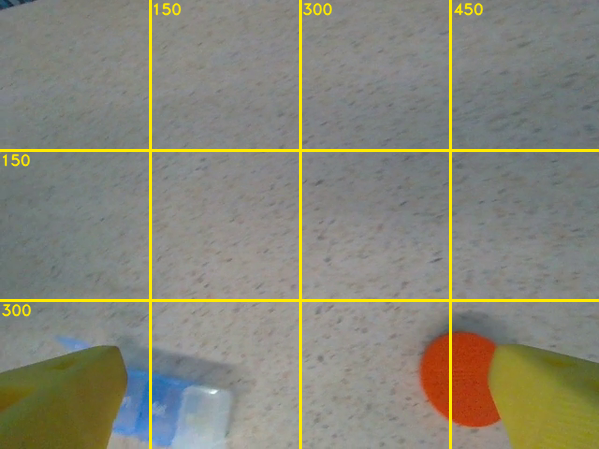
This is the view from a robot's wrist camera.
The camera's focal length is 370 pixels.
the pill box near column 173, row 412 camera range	0.24 m
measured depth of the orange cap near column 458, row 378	0.21 m
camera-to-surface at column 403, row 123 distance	0.28 m
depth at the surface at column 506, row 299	0.23 m
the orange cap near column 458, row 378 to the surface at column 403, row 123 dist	0.18 m
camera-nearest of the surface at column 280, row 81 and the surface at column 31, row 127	The surface at column 280, row 81
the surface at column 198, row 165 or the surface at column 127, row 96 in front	The surface at column 198, row 165
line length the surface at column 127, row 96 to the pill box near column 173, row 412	0.30 m
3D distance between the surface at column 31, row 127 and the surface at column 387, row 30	0.38 m
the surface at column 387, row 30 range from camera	0.31 m
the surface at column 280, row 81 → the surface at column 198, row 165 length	0.10 m
